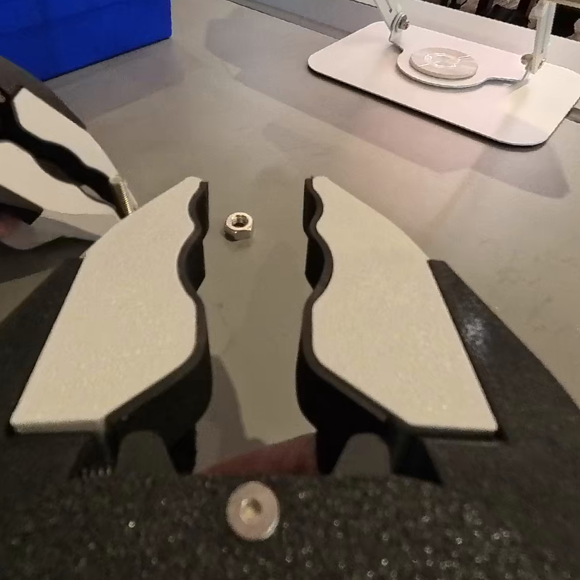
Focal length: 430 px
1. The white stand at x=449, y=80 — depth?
From the viewpoint of this photo, the white stand at x=449, y=80 is 37.5 centimetres away.
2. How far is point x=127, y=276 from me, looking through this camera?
The estimated depth of point x=127, y=276 from the camera is 8.6 centimetres.
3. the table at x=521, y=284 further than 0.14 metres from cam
Yes.
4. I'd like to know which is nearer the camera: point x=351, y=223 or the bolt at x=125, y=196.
When point x=351, y=223 and the bolt at x=125, y=196 are compared by distance to the camera, the closer is point x=351, y=223.
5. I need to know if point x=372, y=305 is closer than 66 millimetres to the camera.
No.
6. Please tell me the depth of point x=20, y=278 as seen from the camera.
In camera coordinates, point x=20, y=278 has a depth of 23.1 centimetres.
